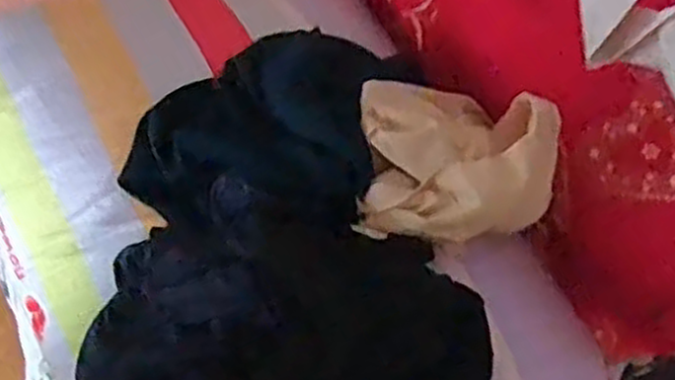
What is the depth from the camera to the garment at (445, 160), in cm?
68.3
